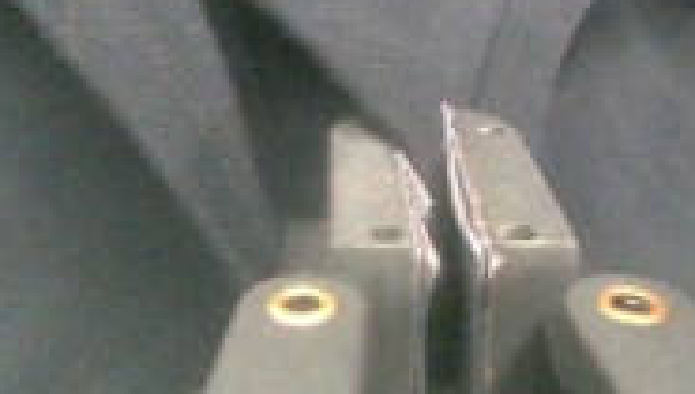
Seen from the camera, pixel column 636, row 197 lies at a depth of 19.5 cm.
Pixel column 58, row 121 is at a depth of 14.2 cm.
From pixel column 561, row 287 to pixel column 591, row 178 it is 11.7 cm.
